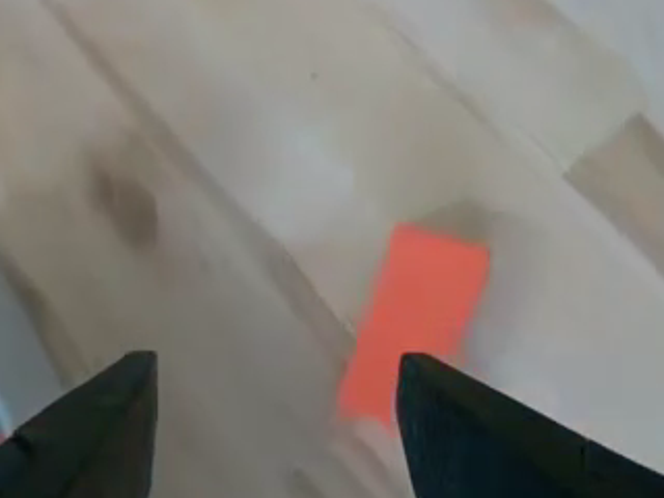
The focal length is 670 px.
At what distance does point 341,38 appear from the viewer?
24.8 cm

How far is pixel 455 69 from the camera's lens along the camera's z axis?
0.793ft

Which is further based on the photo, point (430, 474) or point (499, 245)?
point (499, 245)

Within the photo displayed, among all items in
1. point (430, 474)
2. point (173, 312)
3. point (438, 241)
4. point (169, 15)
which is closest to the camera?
point (430, 474)

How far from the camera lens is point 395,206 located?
0.23 metres

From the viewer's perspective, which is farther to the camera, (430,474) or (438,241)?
(438,241)

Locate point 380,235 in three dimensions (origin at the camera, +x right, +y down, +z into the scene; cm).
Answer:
(1.6, -0.4, 23.4)

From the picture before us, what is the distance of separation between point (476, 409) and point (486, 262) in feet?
0.42

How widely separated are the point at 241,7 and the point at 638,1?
0.14m

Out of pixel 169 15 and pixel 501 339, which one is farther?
pixel 169 15

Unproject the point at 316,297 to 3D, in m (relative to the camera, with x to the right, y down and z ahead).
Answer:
(-0.006, 0.017, 0.231)

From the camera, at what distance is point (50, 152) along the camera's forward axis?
250mm

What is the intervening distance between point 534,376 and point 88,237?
0.530 feet

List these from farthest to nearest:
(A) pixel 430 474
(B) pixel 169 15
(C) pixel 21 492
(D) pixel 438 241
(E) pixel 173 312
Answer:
(B) pixel 169 15 → (E) pixel 173 312 → (D) pixel 438 241 → (A) pixel 430 474 → (C) pixel 21 492

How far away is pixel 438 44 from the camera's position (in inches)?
9.60

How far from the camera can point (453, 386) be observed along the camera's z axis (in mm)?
95

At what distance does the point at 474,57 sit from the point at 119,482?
20.4cm

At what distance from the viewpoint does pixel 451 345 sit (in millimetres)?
208

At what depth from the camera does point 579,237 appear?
228 mm

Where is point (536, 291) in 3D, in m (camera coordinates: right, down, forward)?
(0.064, 0.014, 0.226)

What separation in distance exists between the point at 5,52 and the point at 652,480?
0.27 meters

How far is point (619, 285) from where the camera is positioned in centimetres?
22.5

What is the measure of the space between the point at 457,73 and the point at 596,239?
0.235ft
